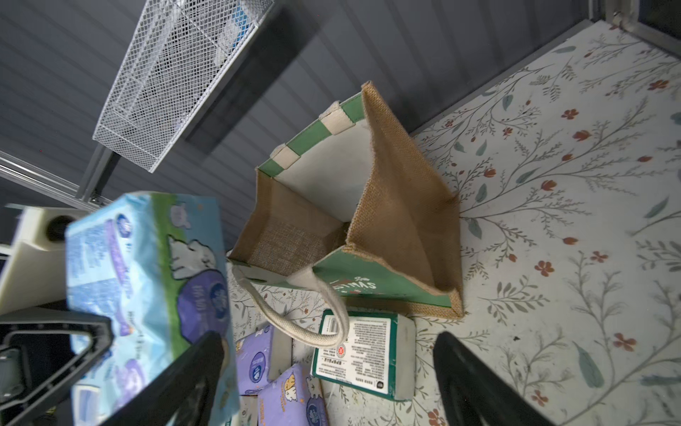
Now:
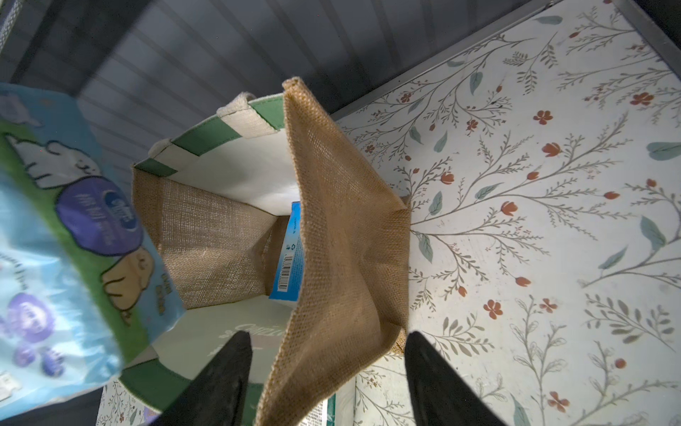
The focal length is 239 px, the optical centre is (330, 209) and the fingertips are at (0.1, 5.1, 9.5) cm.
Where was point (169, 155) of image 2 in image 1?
[282, 156]
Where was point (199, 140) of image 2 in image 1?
[303, 141]
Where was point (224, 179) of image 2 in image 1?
[313, 181]
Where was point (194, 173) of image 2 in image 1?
[294, 172]
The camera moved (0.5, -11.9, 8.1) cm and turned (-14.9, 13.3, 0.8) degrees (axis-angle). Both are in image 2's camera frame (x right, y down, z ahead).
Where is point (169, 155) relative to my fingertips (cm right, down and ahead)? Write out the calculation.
Same point in image 1: (282, 156)
Lens distortion: small
With the camera's turn undone = (282, 156) rotated by (14.9, -13.3, -0.8) degrees = (210, 78)
Parallax in y = 78 − 155 = -77 px
Pixels from centre = 78 − 209 = -131 px
Depth = (focal length × move down − pixels from centre × move ahead) ÷ parallax = (239 × (-11.9) − (-131) × 8.1) ÷ (-77) = (-2844.1 − (-1061.1)) ÷ (-77) = -1783 ÷ (-77) = 23.2 cm
Right of the camera ≈ -15.6 cm
Down from the camera ≈ -4.8 cm
Offset = (right, down, depth) − fingertips = (-15.6, -4.8, 23.2) − (0.1, 5.1, 9.5) = (-15.7, -9.9, 13.7) cm
Between the fingers? no
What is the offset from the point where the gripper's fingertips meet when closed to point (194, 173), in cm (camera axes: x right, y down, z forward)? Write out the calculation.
Same point in image 1: (294, 172)
Lens distortion: small
With the camera's turn undone = (294, 172) rotated by (14.9, -13.3, -0.8) degrees = (227, 100)
Parallax in y = 100 − 173 = -73 px
Pixels from centre = 100 − 209 = -109 px
Depth = (focal length × move down − pixels from centre × move ahead) ÷ parallax = (239 × (-11.9) − (-109) × 8.1) ÷ (-73) = (-2844.1 − (-882.9)) ÷ (-73) = -1961.2 ÷ (-73) = 26.9 cm
Right of the camera ≈ -15.3 cm
Down from the camera ≈ -3.7 cm
Offset = (right, down, depth) − fingertips = (-15.3, -3.7, 26.9) − (0.1, 5.1, 9.5) = (-15.4, -8.8, 17.4) cm
Between the fingers? no
